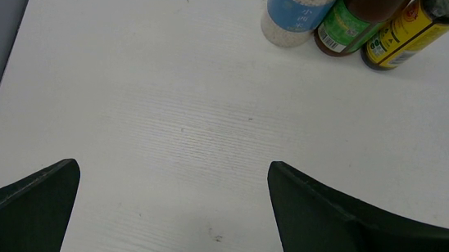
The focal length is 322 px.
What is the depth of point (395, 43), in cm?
29.1
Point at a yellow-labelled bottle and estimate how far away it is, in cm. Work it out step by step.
Position in the image: (410, 31)
Opposite edges: (401, 11), (429, 44)
Apparent size = sqrt((429 - 401)**2 + (44 - 11)**2) = 43 px
Actual size ~ 3.8 cm
Depth = focal length * actual size / apparent size = 322 * 3.8 / 43 = 28.5 cm
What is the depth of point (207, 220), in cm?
32.7
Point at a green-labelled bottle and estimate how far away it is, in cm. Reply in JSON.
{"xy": [364, 2], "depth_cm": 25.6}
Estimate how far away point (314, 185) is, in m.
0.11
